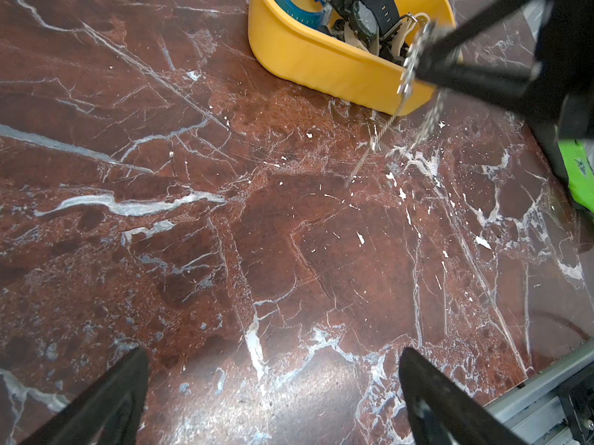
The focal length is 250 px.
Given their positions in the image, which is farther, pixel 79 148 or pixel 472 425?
pixel 79 148

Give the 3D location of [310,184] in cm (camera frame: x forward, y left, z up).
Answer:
(25.0, -1.2, 3.5)

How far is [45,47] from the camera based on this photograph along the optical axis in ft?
0.577

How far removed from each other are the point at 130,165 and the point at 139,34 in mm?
120

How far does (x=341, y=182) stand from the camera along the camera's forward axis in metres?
0.267

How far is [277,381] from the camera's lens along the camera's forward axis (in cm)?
19.3

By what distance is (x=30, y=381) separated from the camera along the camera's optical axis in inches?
5.25

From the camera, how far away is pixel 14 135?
0.510ft

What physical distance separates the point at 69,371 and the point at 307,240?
0.617 ft

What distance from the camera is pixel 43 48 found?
17.5cm

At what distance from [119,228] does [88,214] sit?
0.071 ft

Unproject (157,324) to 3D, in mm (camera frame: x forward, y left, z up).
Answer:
(167, 98, -67)

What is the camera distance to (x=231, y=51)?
24.8 cm

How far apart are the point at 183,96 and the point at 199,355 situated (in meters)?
0.202

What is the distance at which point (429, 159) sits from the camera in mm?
338

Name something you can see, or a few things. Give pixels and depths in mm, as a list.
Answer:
- veined red marble counter (191, 230): 192 mm

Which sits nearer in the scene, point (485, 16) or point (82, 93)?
point (485, 16)

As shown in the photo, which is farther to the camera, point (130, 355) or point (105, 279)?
point (105, 279)
